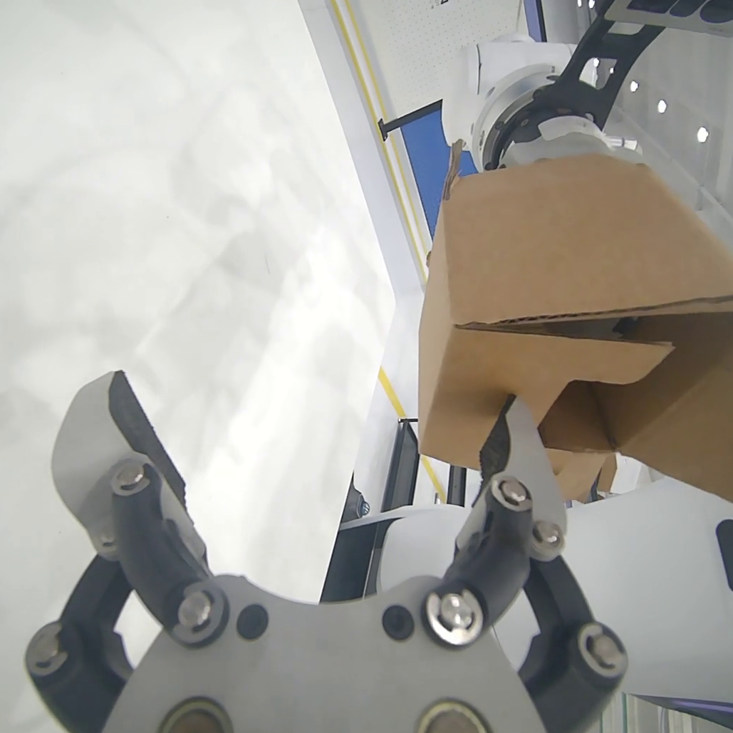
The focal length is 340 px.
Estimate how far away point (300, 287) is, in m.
0.399
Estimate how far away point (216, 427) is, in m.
0.274
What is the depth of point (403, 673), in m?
0.049
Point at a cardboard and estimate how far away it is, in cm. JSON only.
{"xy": [637, 340], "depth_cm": 9.3}
